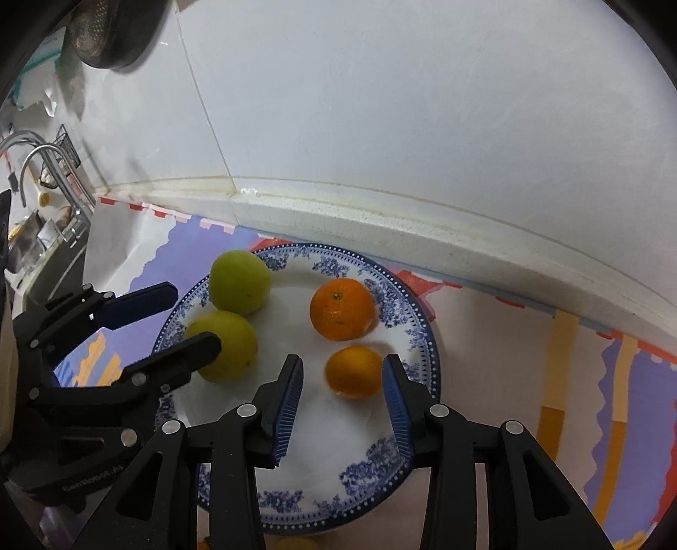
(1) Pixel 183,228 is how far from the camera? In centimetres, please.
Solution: 28.0 centimeters.
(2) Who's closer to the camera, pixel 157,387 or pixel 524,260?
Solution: Pixel 157,387.
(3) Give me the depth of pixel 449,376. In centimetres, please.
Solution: 15.2 centimeters.
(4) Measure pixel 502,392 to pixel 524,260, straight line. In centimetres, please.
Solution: 9.1 centimeters.
